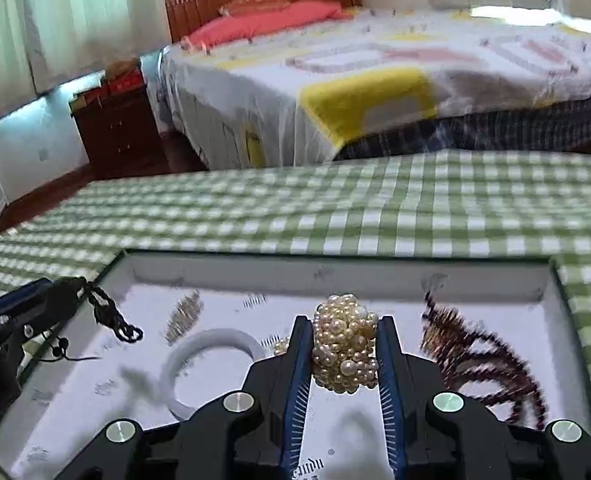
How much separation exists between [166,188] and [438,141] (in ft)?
1.405

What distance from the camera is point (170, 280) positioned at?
1.020 feet

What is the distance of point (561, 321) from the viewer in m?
0.176

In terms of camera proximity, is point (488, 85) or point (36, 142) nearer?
point (488, 85)

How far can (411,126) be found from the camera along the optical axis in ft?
1.840

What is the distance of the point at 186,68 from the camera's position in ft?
4.443

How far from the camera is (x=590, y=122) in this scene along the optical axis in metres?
0.774

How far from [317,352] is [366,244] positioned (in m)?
0.187

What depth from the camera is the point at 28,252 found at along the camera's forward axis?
1.441 ft

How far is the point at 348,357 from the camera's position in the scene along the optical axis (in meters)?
0.125

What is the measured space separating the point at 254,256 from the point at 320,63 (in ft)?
1.760

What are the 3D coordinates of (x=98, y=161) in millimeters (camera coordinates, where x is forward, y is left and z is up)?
(1990, 1143, 438)

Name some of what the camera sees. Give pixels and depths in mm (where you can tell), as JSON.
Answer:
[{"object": "tray", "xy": [568, 333], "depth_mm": 163}, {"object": "reddish strand", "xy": [477, 362]}, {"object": "black cord", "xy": [113, 315]}]

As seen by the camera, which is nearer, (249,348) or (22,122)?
(249,348)

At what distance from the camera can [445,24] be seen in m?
1.184

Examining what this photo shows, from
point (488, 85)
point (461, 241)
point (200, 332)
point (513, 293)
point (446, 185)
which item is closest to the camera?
point (513, 293)

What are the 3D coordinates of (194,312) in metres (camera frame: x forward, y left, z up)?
(0.276, 0.075, -0.053)

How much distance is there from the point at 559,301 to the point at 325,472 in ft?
0.518
